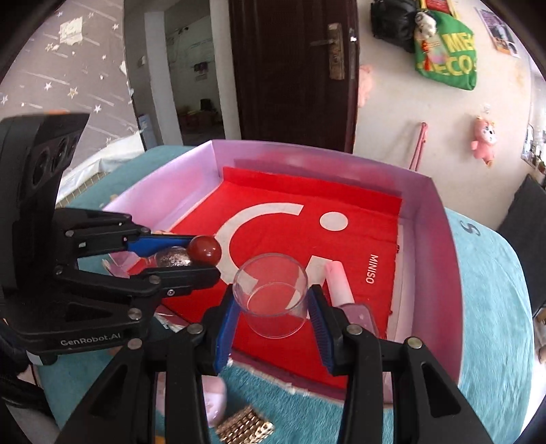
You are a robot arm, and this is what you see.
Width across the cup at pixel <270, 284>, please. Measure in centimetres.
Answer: 3.5 cm
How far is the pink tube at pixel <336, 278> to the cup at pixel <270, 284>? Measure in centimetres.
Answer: 7.3 cm
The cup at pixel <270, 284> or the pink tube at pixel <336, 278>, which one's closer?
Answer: the cup
